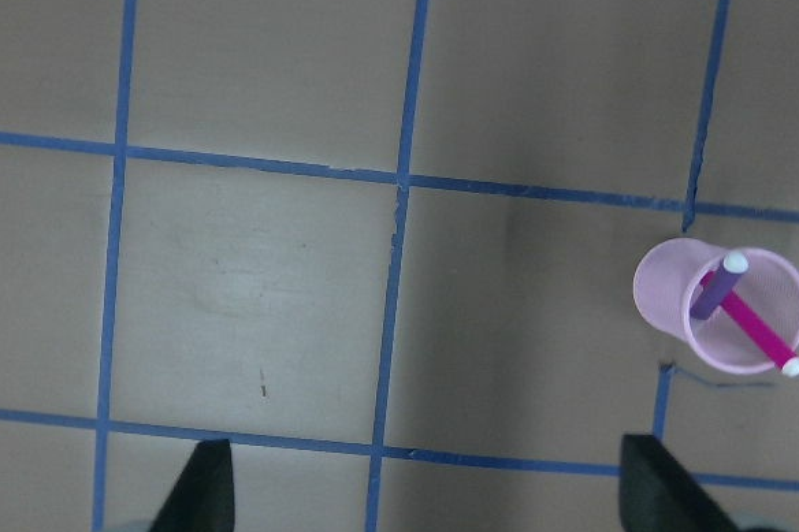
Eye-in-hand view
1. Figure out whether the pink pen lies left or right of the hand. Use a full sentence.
Horizontally, the pink pen is offset from the gripper to the right.
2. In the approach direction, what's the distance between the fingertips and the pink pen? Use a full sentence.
Measured along the approach axis, the fingertips are short of the pink pen by 27.7 centimeters.
